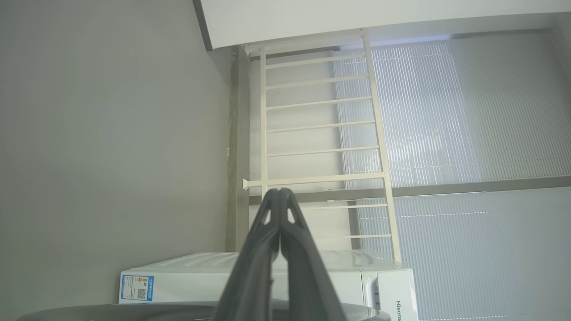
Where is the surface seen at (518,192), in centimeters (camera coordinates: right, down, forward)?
(133.1, 20.9, 118.1)

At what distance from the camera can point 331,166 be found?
1377 mm

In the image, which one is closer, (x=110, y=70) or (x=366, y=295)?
(x=366, y=295)

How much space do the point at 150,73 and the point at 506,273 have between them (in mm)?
1911

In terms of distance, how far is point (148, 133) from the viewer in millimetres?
732

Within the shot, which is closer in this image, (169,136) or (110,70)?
(110,70)

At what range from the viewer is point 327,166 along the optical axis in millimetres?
1379

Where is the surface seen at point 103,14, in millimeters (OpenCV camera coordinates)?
(-528, -413, 604)

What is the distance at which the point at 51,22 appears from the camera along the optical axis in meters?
0.47

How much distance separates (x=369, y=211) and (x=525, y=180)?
36.08 inches

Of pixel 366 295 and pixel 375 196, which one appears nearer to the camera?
pixel 366 295

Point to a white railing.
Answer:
(321, 111)

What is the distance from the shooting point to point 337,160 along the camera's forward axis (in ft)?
4.52

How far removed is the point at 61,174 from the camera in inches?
18.51

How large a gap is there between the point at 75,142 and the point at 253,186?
3.148ft

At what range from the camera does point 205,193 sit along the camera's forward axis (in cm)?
103.2

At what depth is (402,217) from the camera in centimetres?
125.8

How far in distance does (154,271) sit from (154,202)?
0.748 ft
